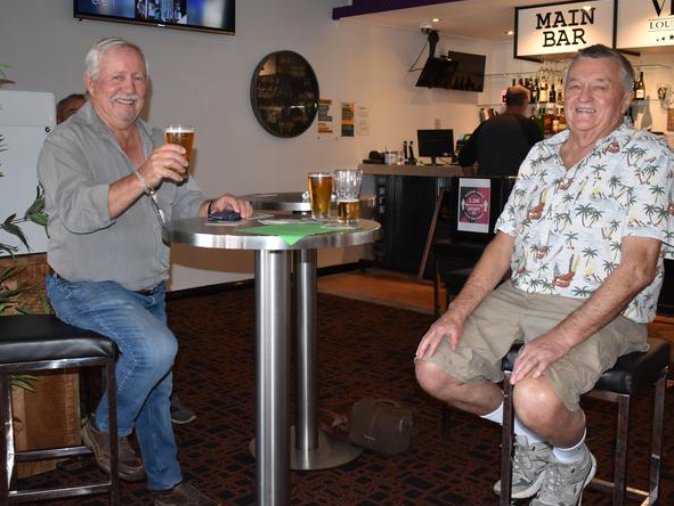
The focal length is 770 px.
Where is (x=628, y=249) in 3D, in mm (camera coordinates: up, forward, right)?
(11, 2131, 804)

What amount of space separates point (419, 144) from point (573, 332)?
5586 mm

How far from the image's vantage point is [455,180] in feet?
14.3

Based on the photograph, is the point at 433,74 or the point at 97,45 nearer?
the point at 97,45

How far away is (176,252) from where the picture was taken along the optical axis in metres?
6.05

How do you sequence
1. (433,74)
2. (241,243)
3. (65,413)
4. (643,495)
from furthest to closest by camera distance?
(433,74), (65,413), (643,495), (241,243)

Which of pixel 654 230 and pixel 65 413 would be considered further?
pixel 65 413

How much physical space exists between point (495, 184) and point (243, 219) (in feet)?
7.04

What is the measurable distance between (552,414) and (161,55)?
15.4ft

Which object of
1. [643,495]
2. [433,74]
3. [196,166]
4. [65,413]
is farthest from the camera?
[433,74]

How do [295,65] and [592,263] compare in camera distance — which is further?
[295,65]

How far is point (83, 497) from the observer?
105 inches

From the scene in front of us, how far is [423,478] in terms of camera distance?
2.84 metres

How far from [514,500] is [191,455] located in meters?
1.25

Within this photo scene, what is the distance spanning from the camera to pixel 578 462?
86.9 inches

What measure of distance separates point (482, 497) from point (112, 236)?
5.02 feet

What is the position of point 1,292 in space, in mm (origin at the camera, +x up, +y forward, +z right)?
(-138, 2702, -1176)

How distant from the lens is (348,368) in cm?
418

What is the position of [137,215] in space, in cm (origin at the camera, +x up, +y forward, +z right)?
(12, 249, -64)

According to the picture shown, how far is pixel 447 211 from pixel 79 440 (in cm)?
433

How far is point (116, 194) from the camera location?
2.21 m

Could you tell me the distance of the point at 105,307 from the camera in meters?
2.32

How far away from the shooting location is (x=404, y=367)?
13.8ft
